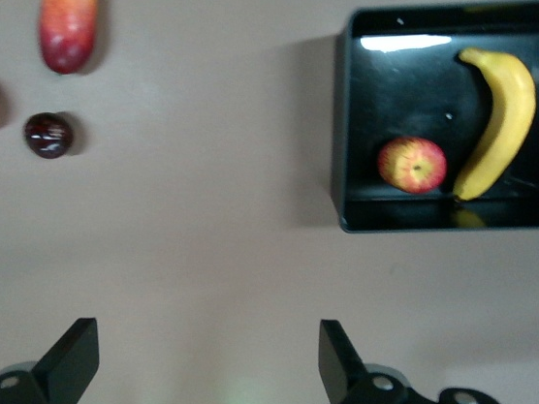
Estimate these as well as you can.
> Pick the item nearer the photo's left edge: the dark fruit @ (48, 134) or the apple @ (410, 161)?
The dark fruit
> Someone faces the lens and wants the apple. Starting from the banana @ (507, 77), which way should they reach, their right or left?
Right
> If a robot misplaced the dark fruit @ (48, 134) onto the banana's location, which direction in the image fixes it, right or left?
Left
